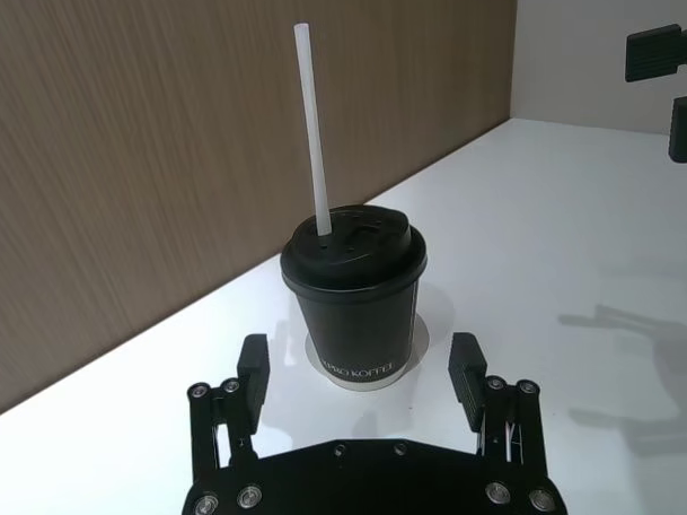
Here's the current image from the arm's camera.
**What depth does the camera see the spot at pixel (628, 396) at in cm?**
27.3 cm.

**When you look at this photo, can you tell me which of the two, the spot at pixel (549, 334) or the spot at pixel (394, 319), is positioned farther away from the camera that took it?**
The spot at pixel (549, 334).

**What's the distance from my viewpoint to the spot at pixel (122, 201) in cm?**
34.3 cm.

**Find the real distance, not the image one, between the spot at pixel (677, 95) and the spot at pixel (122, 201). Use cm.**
70.3 cm.

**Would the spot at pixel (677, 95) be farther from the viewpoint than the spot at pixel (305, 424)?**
Yes.

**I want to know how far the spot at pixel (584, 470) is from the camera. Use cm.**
23.8 cm.

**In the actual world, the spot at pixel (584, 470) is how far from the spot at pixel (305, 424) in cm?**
16.4 cm.

